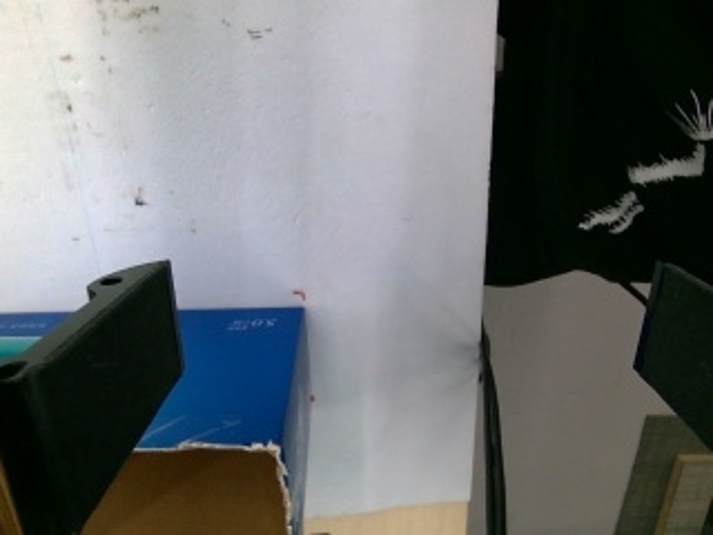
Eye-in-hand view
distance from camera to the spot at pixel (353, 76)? 33.3cm.
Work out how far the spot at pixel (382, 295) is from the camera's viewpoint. Estimated at 38.6cm.
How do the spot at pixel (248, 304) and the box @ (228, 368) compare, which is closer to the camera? That would be the box @ (228, 368).
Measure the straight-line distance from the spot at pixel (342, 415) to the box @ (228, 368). approx 15.4cm
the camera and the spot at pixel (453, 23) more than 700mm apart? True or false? false
